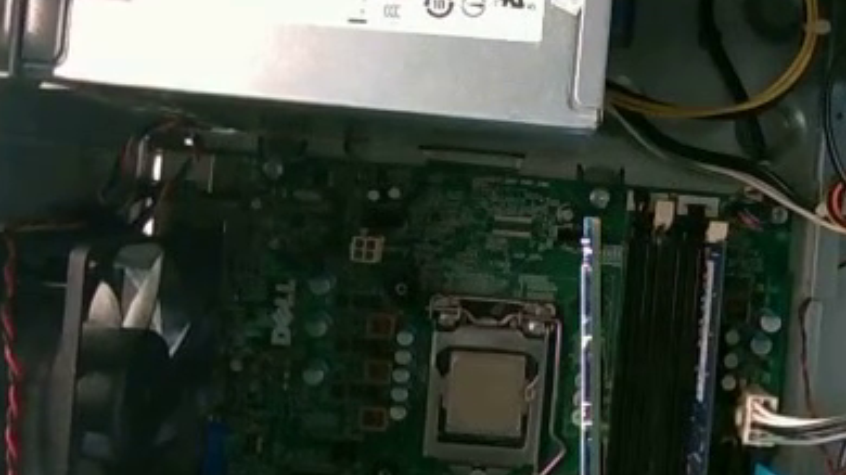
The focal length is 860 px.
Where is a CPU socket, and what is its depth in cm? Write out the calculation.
Pixel: (495, 348)
Edge pixels: (487, 467), (496, 300)
Apparent size = √((496 - 487)² + (467 - 300)²) = 167 px
Actual size ≈ 6.6 cm
Depth = focal length × actual size / apparent size = 860 × 6.6 / 167 = 34.0 cm
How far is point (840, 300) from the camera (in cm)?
36.1
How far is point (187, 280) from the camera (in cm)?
27.9
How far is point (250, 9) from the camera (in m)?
0.20
